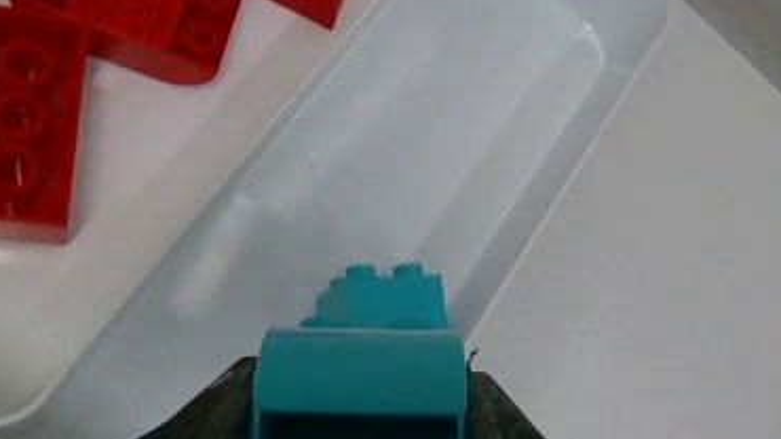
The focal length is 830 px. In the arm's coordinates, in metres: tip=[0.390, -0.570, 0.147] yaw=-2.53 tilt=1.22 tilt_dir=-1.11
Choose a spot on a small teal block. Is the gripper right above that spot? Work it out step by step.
Small teal block: at (357, 397)
Where the gripper would land: (363, 387)
Gap right in the image ≈ -0.010 m
Gap up in the image ≈ -0.007 m
Image right, in the arm's axes = (cos(yaw), sin(yaw)) = (cos(-2.53), sin(-2.53)) = (-0.819, -0.574)
Image up, in the arm's axes = (-sin(yaw), cos(yaw)) = (0.574, -0.819)
Move = gap right × image right + gap up × image up = -0.010 × (-0.819, -0.574) + (-0.007) × (0.574, -0.819) = (0.004, 0.011) m
Goal = tip + move = (0.390, -0.570) + (0.004, 0.011) = (0.394, -0.559) m
Length of the move = √(0.004² + 0.011²) = 0.012 m
Lined up (within 0.02 m)? 0.012 < 0.02, so yes
